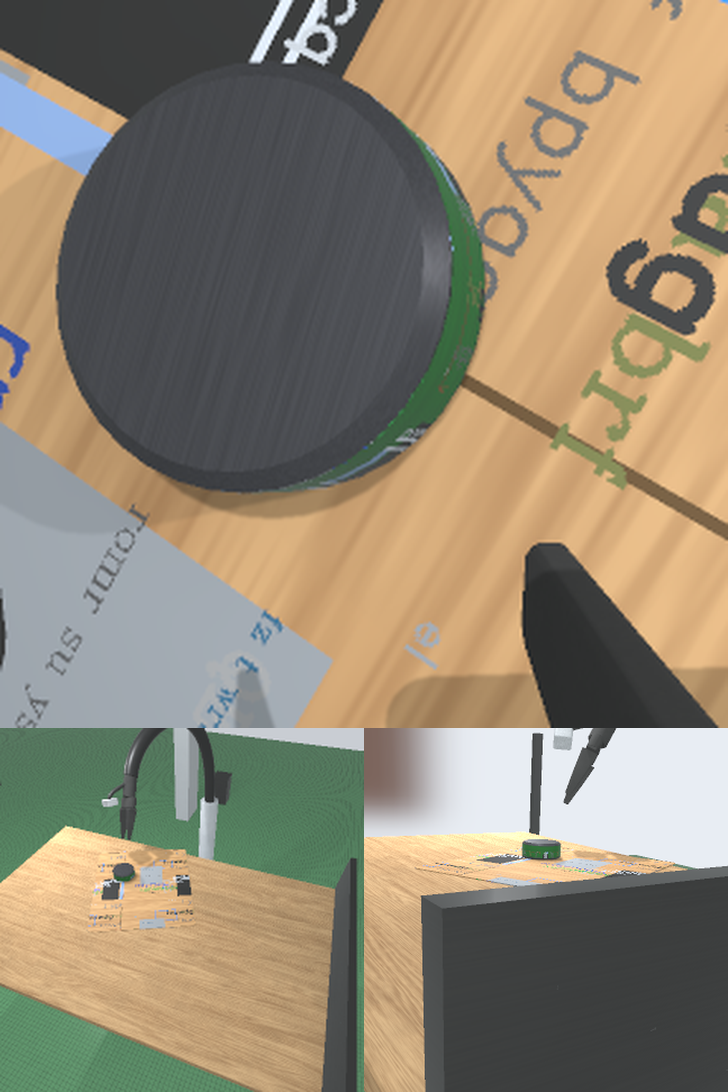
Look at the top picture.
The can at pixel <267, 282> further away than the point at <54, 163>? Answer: Nope
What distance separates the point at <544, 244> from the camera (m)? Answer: Roughly 0.247 m
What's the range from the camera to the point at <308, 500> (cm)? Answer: Roughly 25.9 cm
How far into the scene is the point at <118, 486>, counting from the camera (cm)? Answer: Roughly 27.5 cm
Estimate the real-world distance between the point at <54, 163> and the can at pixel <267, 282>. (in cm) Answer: Roughly 8.9 cm
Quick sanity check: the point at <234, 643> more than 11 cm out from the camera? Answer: Yep
